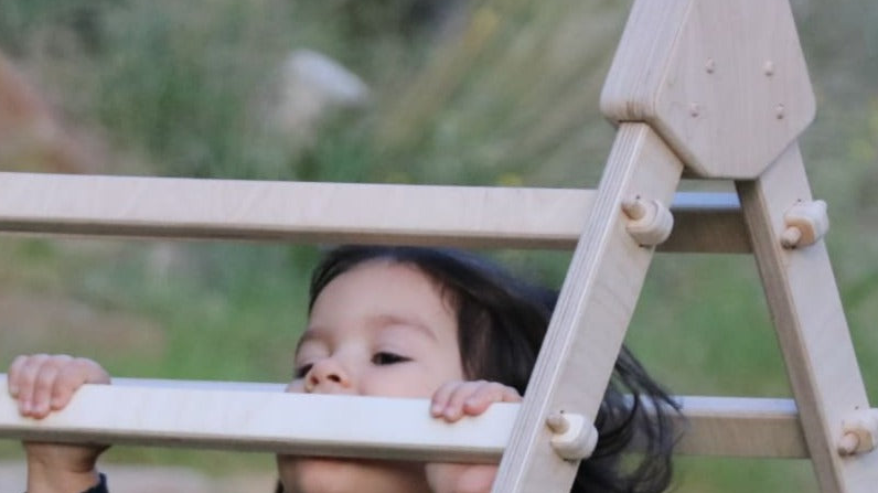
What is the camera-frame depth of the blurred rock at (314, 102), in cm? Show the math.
Edges: (277, 129), (358, 75)
Actual span parallel to the image plane: about 29.1 cm
Apparent span = sqrt((358 - 277)^2 + (129 - 75)^2) = 97 px
Focal length: about 4320 px
Depth = focal length * actual span / apparent span = 4320 * 29.1 / 97 = 1296.0 cm
